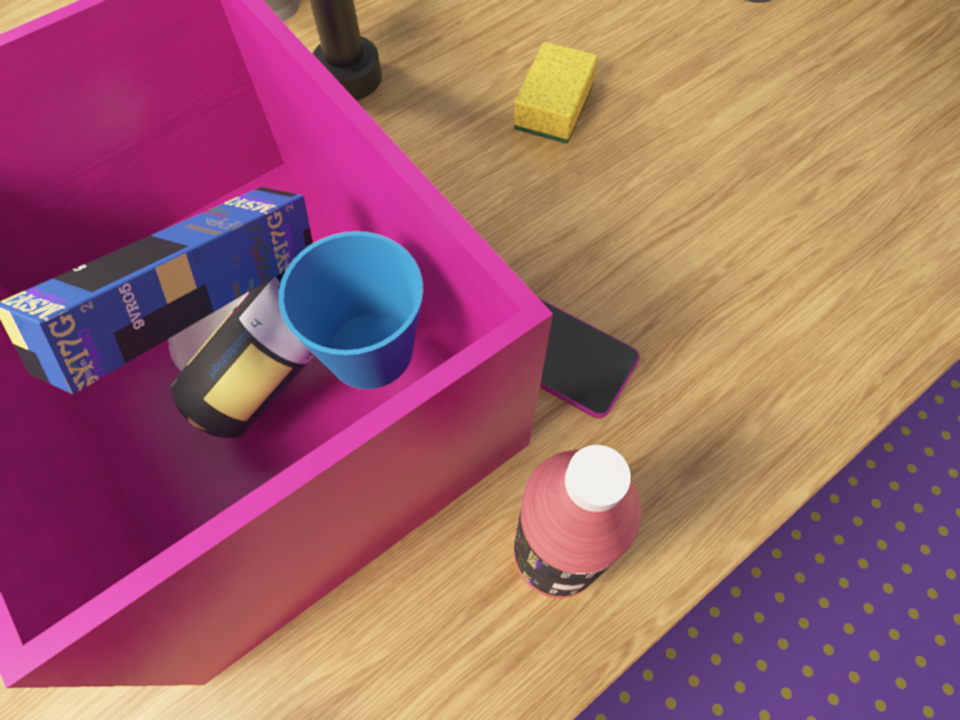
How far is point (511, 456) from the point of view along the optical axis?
54.8cm

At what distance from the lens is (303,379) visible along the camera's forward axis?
0.581 meters

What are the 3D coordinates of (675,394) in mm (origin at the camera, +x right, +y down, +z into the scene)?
(168, 30, 575)

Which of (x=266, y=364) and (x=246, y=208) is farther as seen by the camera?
(x=266, y=364)

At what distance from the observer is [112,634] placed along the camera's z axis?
0.310 m

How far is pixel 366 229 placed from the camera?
0.552 meters

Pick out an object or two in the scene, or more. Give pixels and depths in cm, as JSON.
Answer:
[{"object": "jar", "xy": [241, 366], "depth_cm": 47.8}, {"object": "box", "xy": [154, 288], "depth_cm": 36.8}]

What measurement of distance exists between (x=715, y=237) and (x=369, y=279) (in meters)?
0.360

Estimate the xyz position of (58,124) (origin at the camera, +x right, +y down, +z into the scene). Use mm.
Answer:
(-326, -182, 516)

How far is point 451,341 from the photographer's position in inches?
20.79

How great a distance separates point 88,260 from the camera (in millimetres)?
627

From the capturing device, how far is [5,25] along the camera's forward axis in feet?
2.585

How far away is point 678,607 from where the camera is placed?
50.0cm

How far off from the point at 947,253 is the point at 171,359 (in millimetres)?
726

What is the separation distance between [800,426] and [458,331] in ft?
0.995

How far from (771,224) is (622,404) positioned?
0.249 metres

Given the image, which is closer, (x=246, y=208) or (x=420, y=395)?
(x=420, y=395)
